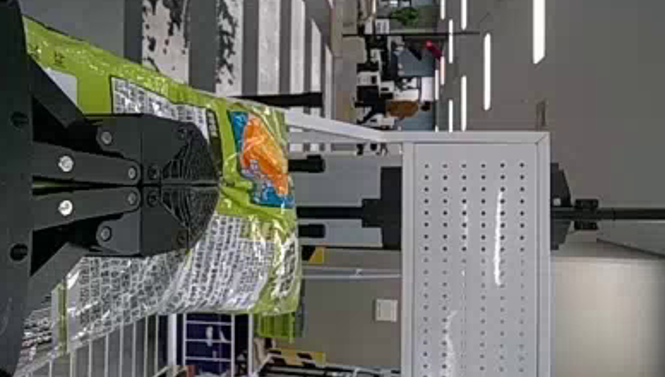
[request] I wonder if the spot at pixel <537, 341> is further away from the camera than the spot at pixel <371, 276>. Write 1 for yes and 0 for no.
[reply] 0
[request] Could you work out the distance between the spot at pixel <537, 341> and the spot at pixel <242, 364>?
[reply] 1.8 metres
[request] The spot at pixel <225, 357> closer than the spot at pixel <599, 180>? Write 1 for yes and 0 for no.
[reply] 1
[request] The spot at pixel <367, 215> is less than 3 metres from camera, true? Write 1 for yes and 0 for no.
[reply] 1
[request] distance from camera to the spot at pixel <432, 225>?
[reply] 0.5 metres
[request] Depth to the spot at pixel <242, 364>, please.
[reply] 2.0 metres
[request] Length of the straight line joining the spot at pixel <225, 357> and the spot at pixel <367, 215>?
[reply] 1.1 metres
